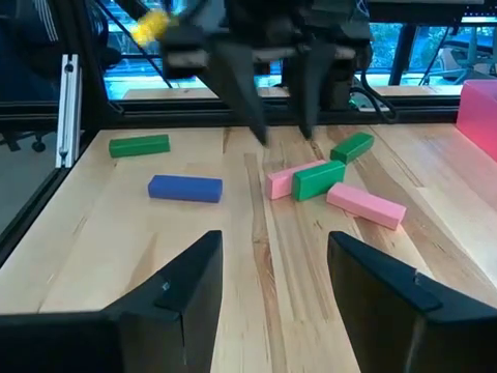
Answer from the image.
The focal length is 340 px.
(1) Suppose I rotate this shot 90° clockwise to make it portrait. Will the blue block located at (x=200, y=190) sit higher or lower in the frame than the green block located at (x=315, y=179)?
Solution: higher
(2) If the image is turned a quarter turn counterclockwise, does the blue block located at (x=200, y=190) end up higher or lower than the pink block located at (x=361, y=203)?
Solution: lower
